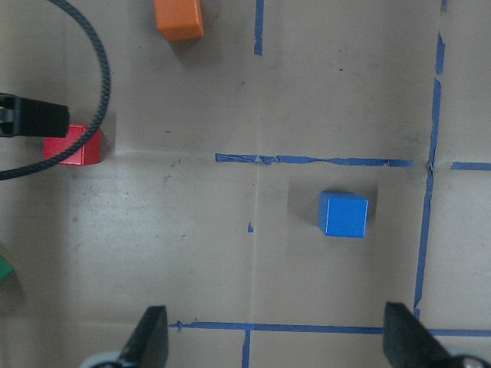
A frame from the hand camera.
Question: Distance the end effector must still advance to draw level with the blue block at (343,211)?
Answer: 10.9 inches

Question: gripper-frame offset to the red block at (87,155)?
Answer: left 8.3 inches, then up 2.4 inches, then forward 11.6 inches

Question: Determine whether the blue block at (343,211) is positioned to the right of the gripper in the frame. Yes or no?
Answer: yes

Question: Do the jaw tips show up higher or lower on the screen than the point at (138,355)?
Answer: higher

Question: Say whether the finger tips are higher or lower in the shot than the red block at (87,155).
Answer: lower

